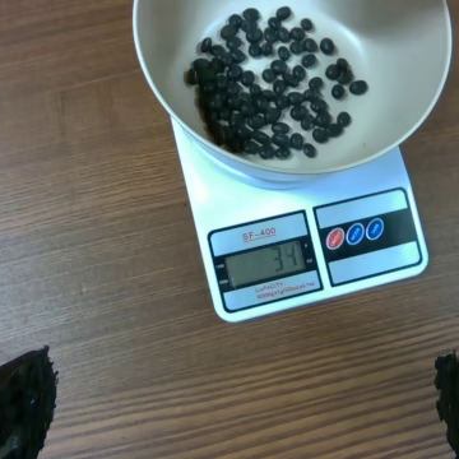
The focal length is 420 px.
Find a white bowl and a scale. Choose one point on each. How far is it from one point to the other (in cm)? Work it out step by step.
White bowl: at (389, 33), depth ~ 26.0 cm
Scale: at (304, 244), depth ~ 27.8 cm
Offset across the image ~ 14.3 cm
Depth offset = 27.8 - 26.0 = 1.8 cm
Total distance = sqrt(offset across the image**2 + depth offset**2) = sqrt(14.3**2 + 1.8**2) = 14.4 cm
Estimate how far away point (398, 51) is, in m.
0.254
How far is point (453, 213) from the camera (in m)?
0.311
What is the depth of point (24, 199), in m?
0.289
